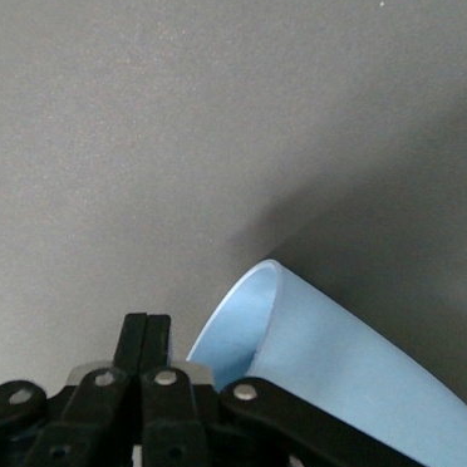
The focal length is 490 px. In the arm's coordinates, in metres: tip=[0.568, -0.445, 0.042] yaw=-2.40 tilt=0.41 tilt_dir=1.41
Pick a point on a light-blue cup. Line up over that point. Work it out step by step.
Light-blue cup: pixel (274, 330)
Spot straight below the gripper: (194, 284)
Offset right in the picture ~ 0.041 m
Offset up in the picture ~ 0.026 m, after correcting for the viewing angle (in raw pixels, the point is below the landing spot)
Picture right, in the arm's axes = (cos(yaw), sin(yaw)) = (cos(-2.40), sin(-2.40)) = (-0.737, -0.675)
Picture up, in the arm's axes = (-sin(yaw), cos(yaw)) = (0.675, -0.737)
Move = offset right * picture right + offset up * picture up = 0.041 * (-0.737, -0.675) + 0.026 * (0.675, -0.737) = (-0.013, -0.047) m
Goal = tip + move = (0.568, -0.445) + (-0.013, -0.047) = (0.555, -0.492) m
Length of the move = sqrt((-0.013)**2 + (-0.047)**2) = 0.049 m
Lined up before moving (within 0.02 m)? 0.049 >= 0.02, so no
